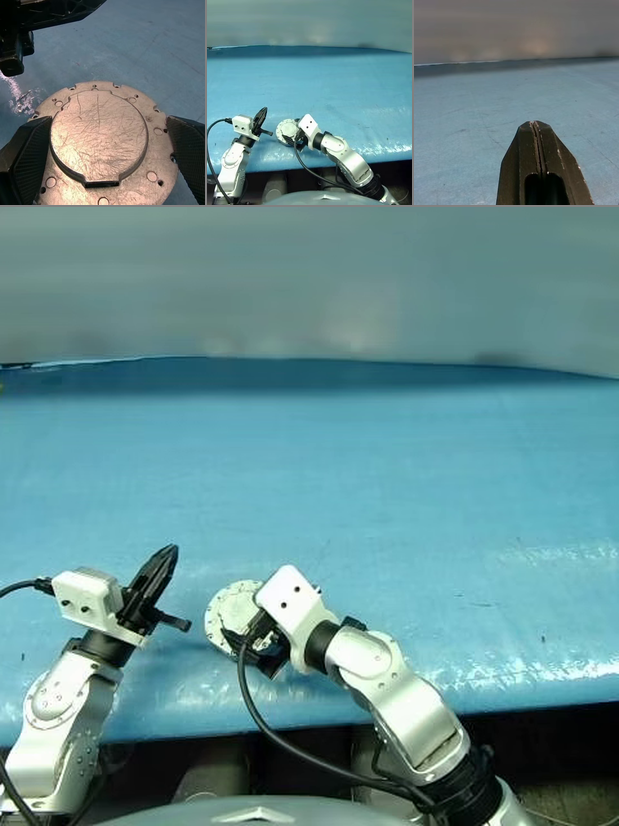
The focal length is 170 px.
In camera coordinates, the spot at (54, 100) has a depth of 5 in.
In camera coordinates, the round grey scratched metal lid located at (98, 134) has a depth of 4 in.
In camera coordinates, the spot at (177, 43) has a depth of 9 in.
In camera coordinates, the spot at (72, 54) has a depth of 9 in.
